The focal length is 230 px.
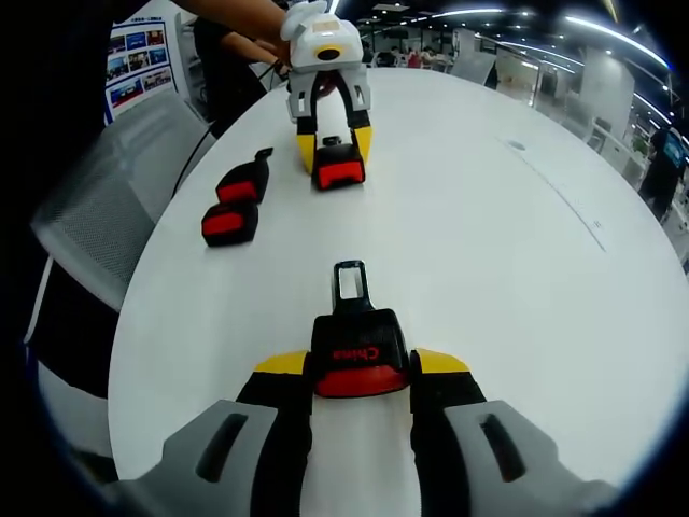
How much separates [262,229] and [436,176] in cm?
20.3

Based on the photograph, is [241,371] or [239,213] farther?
[239,213]

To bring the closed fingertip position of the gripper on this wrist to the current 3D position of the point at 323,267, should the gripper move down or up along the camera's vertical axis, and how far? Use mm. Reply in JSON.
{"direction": "up", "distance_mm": 51}

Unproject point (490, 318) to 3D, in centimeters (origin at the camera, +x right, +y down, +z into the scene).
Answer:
(9.6, 4.5, 13.3)

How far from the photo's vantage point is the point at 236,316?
0.15 m

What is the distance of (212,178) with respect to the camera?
0.30 meters

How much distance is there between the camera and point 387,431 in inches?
3.74

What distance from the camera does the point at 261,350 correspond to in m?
0.13

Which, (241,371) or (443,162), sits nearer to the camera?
(241,371)

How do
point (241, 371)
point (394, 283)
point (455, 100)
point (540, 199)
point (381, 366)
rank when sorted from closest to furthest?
point (381, 366) → point (241, 371) → point (394, 283) → point (540, 199) → point (455, 100)

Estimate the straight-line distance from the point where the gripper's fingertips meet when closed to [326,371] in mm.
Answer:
33

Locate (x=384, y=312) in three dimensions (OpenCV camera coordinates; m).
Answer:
(0.018, 0.032, 0.119)

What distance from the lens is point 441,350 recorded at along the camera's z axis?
4.86 inches

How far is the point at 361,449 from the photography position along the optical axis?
8.9 cm

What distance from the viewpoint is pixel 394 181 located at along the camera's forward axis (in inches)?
9.53

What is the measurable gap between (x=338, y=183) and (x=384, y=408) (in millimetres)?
203

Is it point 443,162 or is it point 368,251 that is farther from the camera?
point 443,162

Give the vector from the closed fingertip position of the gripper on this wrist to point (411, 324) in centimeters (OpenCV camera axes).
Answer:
(3.4, -1.6, 1.2)

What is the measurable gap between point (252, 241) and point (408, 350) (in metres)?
0.16

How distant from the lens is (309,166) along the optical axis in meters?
0.25

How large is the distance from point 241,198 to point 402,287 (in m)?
0.18

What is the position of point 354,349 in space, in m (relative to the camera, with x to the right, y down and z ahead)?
(0.001, 0.046, 0.104)

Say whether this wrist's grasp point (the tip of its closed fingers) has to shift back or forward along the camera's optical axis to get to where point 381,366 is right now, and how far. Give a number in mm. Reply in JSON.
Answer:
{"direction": "back", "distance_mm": 29}

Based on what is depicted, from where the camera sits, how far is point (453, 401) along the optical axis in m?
0.06

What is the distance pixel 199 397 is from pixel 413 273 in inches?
7.08

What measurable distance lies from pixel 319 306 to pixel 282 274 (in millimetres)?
42

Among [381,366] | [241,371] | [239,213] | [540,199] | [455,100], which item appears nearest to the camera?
[381,366]
